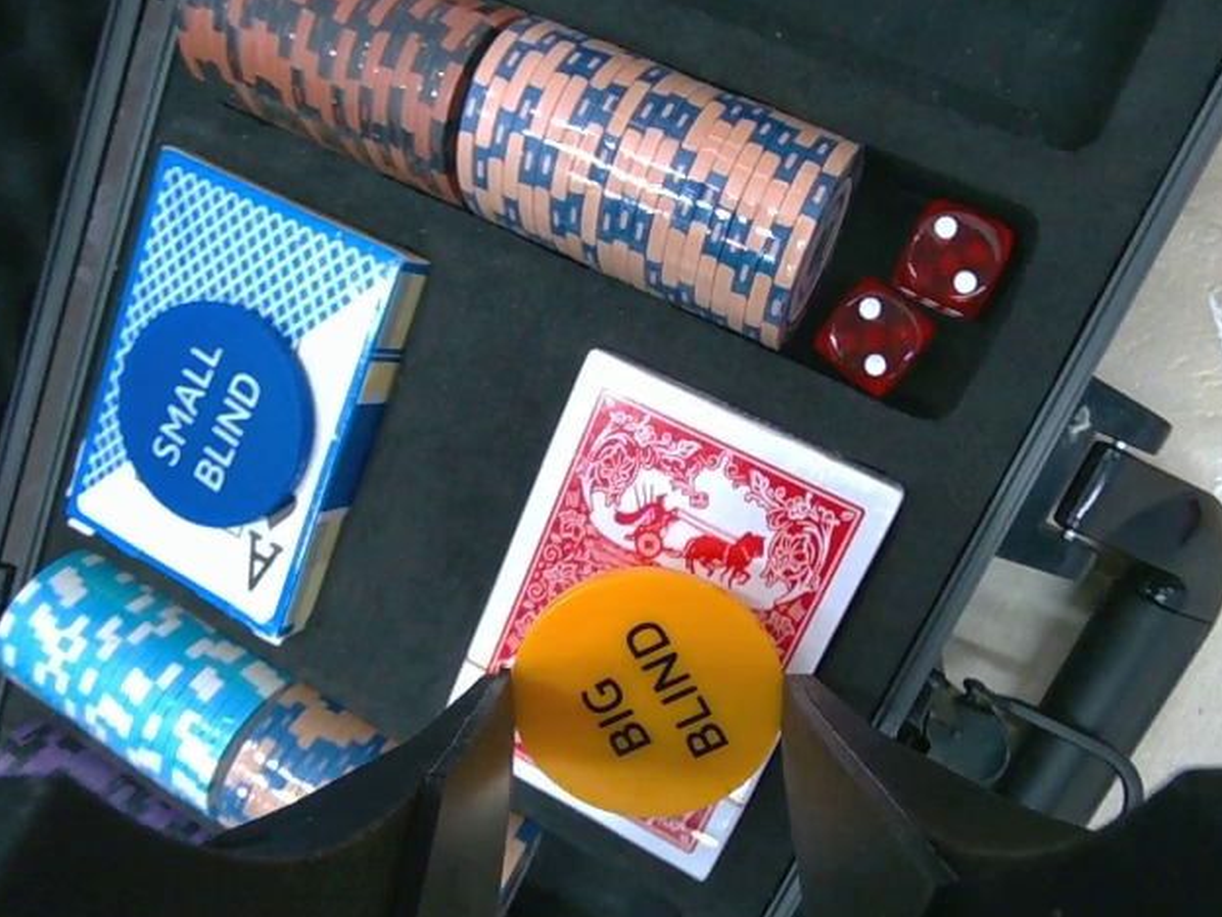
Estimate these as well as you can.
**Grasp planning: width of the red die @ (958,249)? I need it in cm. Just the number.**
1.7

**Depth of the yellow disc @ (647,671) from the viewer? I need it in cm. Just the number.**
14.7

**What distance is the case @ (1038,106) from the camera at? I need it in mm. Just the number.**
162

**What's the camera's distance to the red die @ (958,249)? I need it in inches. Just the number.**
6.2

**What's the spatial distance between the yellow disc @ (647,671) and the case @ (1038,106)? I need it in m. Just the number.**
0.129

